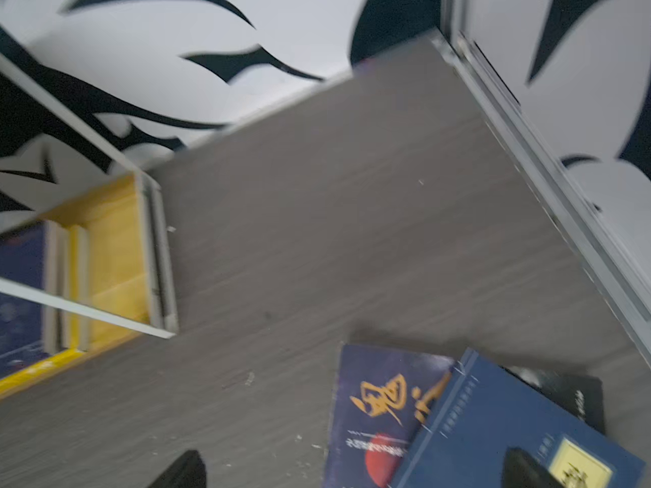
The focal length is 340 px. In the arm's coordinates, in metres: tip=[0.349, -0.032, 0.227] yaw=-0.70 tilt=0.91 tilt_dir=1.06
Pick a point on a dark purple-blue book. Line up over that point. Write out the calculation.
Dark purple-blue book: pixel (390, 384)
Spot straight below the gripper: (410, 444)
Gap right in the image ≈ -0.015 m
Gap up in the image ≈ 0.042 m
Image right, in the arm's axes = (cos(yaw), sin(yaw)) = (cos(-0.70), sin(-0.70)) = (0.765, -0.644)
Image up, in the arm's axes = (-sin(yaw), cos(yaw)) = (0.644, 0.765)
Move = gap right × image right + gap up × image up = -0.015 × (0.765, -0.644) + 0.042 × (0.644, 0.765) = (0.016, 0.042) m
Goal = tip + move = (0.349, -0.032) + (0.016, 0.042) = (0.365, 0.010) m
Length of the move = √(0.016² + 0.042²) = 0.045 m
Lined up already (within 0.02 m)? 0.045 ≥ 0.02, so no
